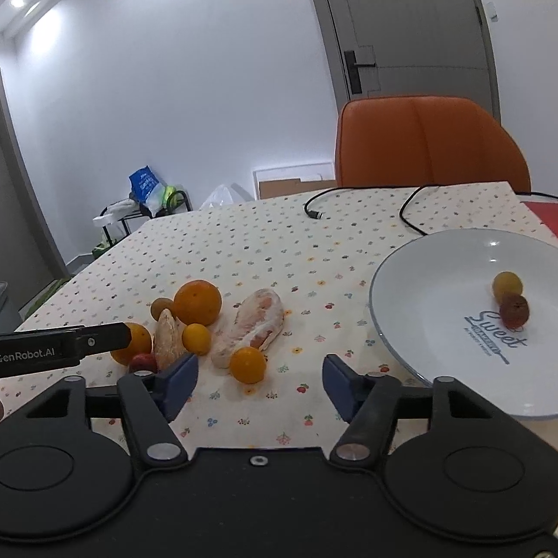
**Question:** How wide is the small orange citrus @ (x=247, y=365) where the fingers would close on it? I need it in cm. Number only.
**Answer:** 2.6

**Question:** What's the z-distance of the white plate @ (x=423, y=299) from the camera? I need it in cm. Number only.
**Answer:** 23.2

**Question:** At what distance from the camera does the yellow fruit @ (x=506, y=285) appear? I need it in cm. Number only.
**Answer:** 19.9

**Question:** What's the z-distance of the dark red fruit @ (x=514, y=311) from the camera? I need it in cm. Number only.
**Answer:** 17.9

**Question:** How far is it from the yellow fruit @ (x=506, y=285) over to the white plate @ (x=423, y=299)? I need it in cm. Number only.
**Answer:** 7.3

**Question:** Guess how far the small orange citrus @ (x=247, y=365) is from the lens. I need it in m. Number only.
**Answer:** 0.212

